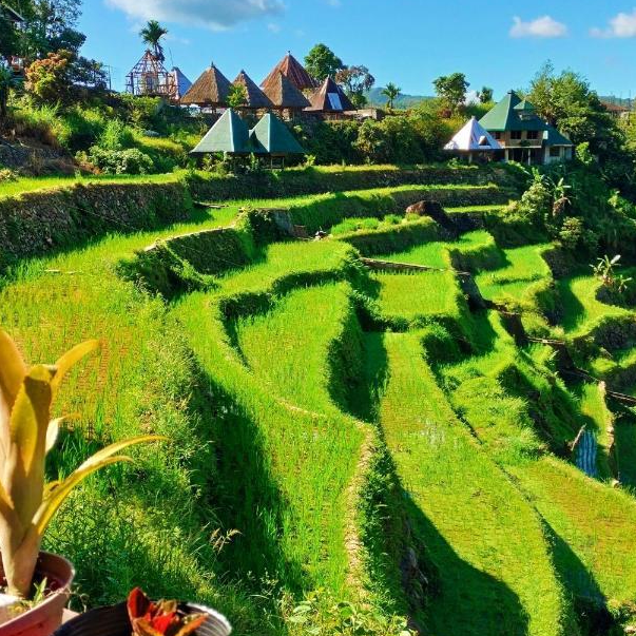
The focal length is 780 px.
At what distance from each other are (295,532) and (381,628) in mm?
1981

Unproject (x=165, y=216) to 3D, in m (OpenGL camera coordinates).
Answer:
(-2.98, 1.98, -15.56)

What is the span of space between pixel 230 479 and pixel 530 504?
11.5ft

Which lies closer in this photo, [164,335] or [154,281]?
[164,335]

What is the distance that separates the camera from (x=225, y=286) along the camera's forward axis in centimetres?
1213

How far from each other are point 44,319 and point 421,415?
15.8 ft

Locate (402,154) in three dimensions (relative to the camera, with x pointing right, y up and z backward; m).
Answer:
(3.25, 6.27, -29.81)

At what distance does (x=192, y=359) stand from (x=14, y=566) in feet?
17.1

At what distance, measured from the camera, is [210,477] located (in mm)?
6383

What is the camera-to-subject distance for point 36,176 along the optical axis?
1573 cm

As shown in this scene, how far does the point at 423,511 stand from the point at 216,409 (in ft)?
8.57

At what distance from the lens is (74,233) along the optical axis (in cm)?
1254

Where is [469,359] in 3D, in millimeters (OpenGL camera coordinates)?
(2655, -718, -13450)

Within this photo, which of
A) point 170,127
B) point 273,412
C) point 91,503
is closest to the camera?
point 91,503

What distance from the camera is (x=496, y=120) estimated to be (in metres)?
33.7

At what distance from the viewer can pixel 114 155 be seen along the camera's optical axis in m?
18.5

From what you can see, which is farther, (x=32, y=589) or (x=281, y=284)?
(x=281, y=284)

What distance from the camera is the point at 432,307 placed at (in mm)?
14297

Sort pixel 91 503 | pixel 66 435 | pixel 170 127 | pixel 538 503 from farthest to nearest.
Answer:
pixel 170 127, pixel 538 503, pixel 66 435, pixel 91 503

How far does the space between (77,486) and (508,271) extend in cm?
1822

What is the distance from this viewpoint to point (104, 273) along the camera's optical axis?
9900mm

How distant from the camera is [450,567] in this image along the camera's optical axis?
24.4 ft

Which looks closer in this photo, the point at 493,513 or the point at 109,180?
the point at 493,513
